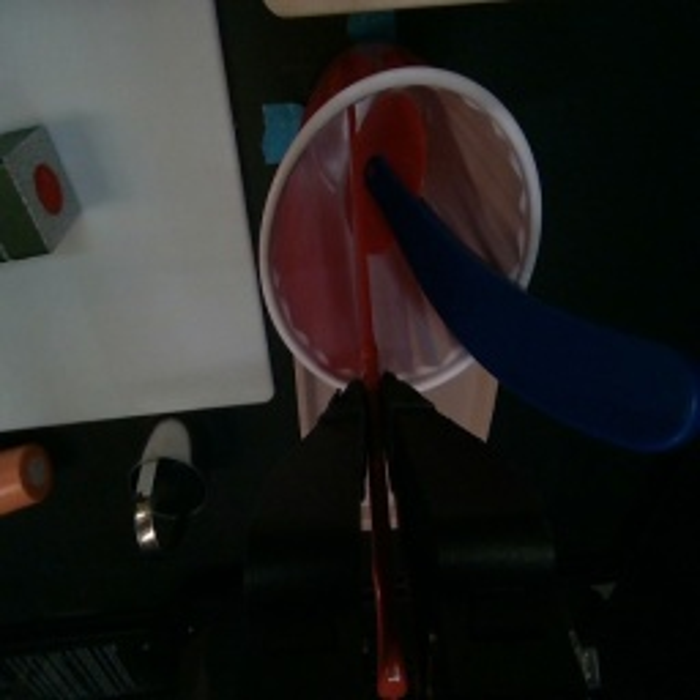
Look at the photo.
Which one is farther, camera-wise: the surface at x=25, y=665 or the surface at x=75, y=250?

surface at x=25, y=665

Is the surface at x=296, y=47 less than 500 mm away from where the picture was taken? Yes or no?

yes

Distance of the surface at x=553, y=258 from the lens, in mm? Number only.

299

Which object lies further away from the lens, the surface at x=315, y=392 or the surface at x=619, y=80?

surface at x=315, y=392

Work out how far the surface at x=293, y=36 is from the camera's viewpoint. Answer in mm. Number only.

219

